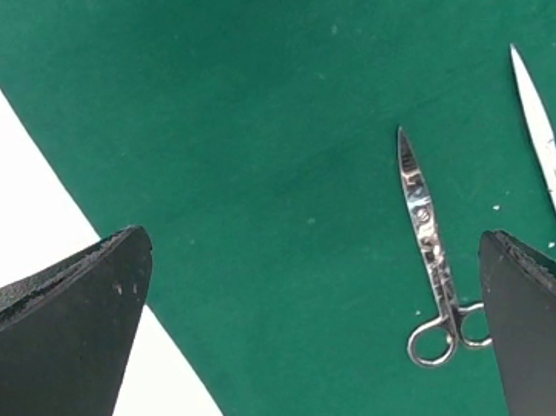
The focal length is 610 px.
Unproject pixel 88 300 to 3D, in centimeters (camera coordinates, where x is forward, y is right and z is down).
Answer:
(11.8, -3.5, 1.7)

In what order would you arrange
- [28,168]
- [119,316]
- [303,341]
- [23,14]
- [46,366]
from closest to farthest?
[46,366]
[119,316]
[23,14]
[28,168]
[303,341]

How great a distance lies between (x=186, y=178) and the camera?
26.3 cm

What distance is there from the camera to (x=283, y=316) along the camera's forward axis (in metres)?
0.295

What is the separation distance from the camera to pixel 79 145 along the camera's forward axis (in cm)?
25.4

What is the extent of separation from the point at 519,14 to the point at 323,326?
0.561ft

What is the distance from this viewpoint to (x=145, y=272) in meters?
0.152

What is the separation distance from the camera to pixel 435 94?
0.258 m

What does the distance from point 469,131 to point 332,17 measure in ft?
0.267

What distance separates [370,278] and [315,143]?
7.4 centimetres

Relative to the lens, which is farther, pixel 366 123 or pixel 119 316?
pixel 366 123

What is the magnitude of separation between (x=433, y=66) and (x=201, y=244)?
0.129 metres

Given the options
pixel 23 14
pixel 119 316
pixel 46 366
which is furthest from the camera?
pixel 23 14

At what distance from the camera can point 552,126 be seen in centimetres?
27.0

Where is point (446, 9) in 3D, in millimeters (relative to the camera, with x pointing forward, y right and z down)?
(244, 71, -83)

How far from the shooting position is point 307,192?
0.271 meters

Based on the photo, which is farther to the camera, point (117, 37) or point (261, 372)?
point (261, 372)

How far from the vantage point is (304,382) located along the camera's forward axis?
31.1 cm

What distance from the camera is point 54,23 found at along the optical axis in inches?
9.22

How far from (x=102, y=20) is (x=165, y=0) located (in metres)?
0.025

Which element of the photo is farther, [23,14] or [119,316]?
[23,14]

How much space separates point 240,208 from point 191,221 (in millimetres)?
22

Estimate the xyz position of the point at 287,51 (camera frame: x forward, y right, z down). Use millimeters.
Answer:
(246, 4, -64)
